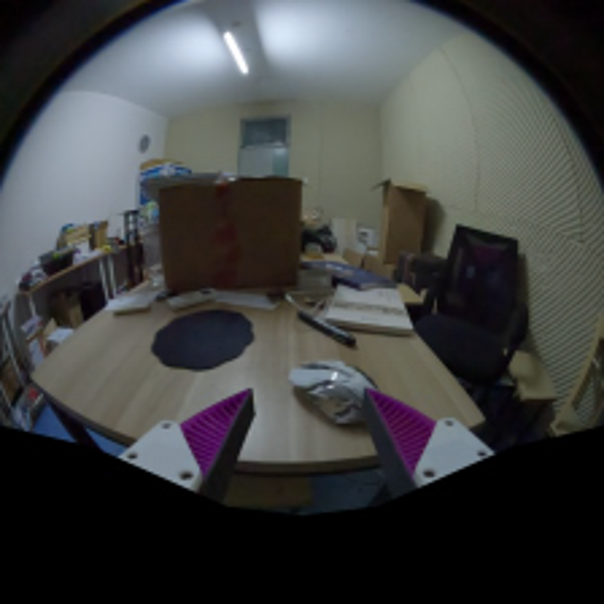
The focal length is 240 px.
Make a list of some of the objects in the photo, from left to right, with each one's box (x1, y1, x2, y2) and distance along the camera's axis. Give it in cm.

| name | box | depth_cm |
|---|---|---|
| white notebook | [105, 291, 159, 315] | 54.0 |
| dark round placemat | [151, 310, 253, 369] | 39.5 |
| large cardboard box | [159, 178, 302, 294] | 61.5 |
| black marker pen | [299, 310, 356, 348] | 46.5 |
| white notebook | [324, 286, 413, 334] | 49.1 |
| large cardboard box | [361, 253, 396, 280] | 249.3 |
| large cardboard box | [375, 181, 429, 264] | 190.4 |
| black office chair | [415, 227, 528, 404] | 101.0 |

